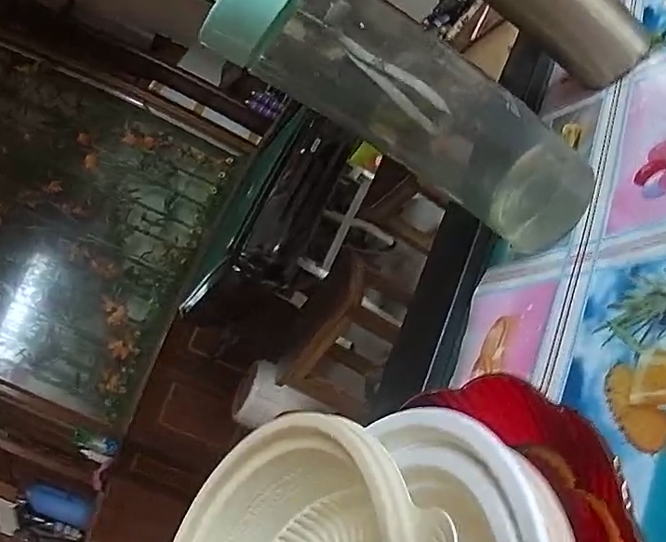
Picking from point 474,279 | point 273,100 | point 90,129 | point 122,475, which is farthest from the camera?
point 273,100

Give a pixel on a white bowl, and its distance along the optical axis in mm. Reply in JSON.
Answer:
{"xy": [500, 477], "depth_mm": 131}

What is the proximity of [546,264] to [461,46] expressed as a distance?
2326 millimetres

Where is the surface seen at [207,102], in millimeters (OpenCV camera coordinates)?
(-782, -1070, 3411)

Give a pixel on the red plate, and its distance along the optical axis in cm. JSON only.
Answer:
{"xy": [612, 505], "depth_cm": 12.1}

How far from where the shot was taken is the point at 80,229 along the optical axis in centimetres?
291.3

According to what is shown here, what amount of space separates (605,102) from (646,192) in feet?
0.34

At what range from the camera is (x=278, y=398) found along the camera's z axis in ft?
7.04

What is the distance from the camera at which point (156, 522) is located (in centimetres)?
240.7

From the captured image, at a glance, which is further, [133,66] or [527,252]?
[133,66]

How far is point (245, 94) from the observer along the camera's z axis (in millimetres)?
3456

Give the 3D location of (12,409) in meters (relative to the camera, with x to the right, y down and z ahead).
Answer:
(-1.652, 0.569, 2.539)

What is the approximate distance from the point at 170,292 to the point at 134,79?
1.38m

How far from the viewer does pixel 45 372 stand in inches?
103.84

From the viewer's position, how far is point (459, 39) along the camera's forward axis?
239.5cm

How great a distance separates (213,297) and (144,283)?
1.20 m

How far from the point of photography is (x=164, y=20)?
10.812 feet

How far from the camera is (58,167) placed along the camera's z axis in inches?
115.79

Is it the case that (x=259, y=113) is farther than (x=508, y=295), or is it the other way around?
(x=259, y=113)
